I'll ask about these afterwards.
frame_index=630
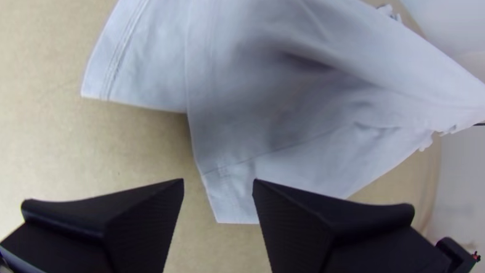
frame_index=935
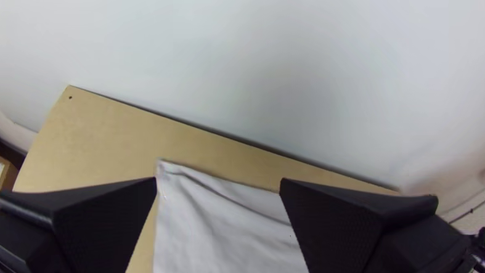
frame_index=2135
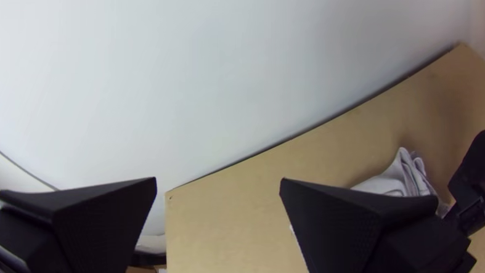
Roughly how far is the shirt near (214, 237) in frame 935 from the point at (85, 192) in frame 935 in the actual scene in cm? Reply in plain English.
It comes to 30.5cm.
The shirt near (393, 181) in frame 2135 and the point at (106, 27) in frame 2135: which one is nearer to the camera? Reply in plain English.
The point at (106, 27) in frame 2135, I think.
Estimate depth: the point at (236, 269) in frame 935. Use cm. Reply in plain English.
Maybe 30.5cm.
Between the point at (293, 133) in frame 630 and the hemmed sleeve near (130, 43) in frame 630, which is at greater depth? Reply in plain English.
The farther one is the point at (293, 133) in frame 630.
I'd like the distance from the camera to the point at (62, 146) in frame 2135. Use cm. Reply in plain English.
It's about 41.5cm away.
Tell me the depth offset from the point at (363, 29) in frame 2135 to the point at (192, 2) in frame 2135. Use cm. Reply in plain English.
That's about -9.4cm.
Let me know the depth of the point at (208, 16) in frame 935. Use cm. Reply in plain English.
Depth: 24.2cm.
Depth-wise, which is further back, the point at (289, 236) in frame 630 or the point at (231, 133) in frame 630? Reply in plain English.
I'd go with the point at (231, 133) in frame 630.
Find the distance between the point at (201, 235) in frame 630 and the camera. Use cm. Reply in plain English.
About 14.8cm from the camera.
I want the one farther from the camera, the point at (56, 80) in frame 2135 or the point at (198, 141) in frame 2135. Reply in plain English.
The point at (198, 141) in frame 2135 sits farther back.
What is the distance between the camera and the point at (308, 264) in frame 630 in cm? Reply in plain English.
I'd estimate 5.3cm.
